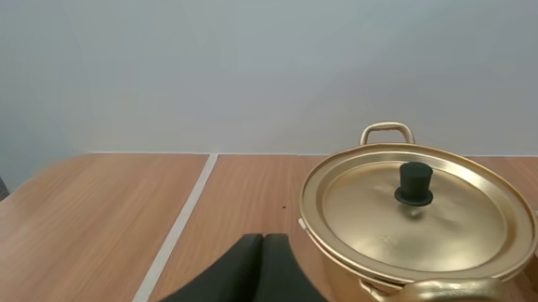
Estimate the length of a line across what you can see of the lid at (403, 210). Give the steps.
True span ≈ 16.7 cm
Edge pixels: (318, 165), (518, 270)
Span in the image = √((518 − 318)² + (270 − 165)²) = 226 px
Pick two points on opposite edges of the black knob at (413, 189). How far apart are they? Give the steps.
True span ≈ 3.2 cm
Edge pixels: (413, 162), (413, 205)
Span in the image = 205 − 162 = 43 px
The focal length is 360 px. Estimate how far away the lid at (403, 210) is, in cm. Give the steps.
Distance from the camera = focal length × true span / span in the image = 360 × 16.7 / 226 = 26.6 cm
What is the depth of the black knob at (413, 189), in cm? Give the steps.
Distance from the camera = focal length × true span / span in the image = 360 × 3.2 / 43 = 26.8 cm
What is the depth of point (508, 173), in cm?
43.9
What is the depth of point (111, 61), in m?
0.440
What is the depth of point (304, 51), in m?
0.423
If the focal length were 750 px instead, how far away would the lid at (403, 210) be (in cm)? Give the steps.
Distance from the camera = focal length × true span / span in the image = 750 × 16.7 / 226 = 55.4 cm
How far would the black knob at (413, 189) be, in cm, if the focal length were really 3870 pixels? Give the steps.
Distance from the camera = focal length × true span / span in the image = 3870 × 3.2 / 43 = 288.0 cm
